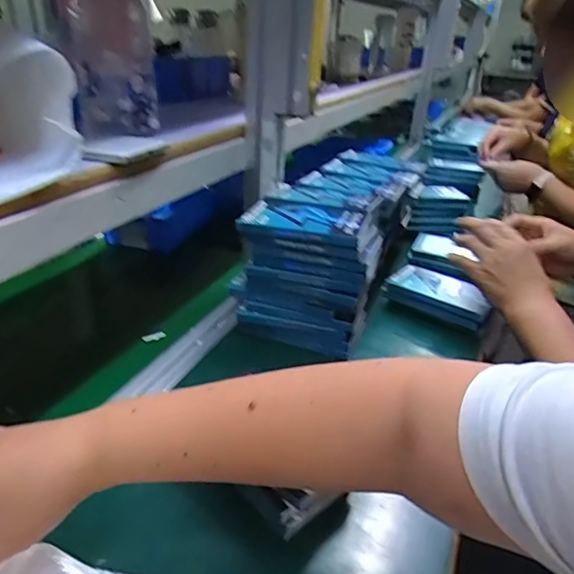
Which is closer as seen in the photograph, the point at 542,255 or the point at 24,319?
the point at 542,255

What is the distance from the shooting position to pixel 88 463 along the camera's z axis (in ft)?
0.942

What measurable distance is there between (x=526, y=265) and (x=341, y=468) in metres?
0.385

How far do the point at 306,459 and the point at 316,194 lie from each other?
0.387 m

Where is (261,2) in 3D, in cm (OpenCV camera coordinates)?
(-2.8, -31.5, 54.4)

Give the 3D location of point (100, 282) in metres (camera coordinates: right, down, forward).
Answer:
(-0.319, -0.008, 0.841)

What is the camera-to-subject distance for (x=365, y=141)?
4.712 feet

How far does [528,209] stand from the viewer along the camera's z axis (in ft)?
3.438

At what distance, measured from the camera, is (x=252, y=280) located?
56.9cm

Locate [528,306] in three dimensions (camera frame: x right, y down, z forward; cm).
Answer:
(27.1, 2.2, 55.1)

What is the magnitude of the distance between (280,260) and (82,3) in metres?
0.310

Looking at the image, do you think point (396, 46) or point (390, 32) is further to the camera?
point (396, 46)

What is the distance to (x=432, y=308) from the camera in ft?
2.126

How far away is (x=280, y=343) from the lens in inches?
23.76

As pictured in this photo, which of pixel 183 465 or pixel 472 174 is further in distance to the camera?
pixel 472 174

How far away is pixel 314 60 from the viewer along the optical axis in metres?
0.561

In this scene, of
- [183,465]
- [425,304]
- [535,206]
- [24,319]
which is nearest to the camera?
[183,465]

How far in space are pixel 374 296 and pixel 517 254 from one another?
0.638ft

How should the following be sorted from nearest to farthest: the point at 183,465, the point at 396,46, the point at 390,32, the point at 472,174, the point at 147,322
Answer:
the point at 183,465, the point at 147,322, the point at 472,174, the point at 390,32, the point at 396,46

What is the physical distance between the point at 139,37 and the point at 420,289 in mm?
447

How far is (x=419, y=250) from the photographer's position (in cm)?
79.2

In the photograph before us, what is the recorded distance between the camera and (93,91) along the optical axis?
19.18 inches

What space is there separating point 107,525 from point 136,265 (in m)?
0.548
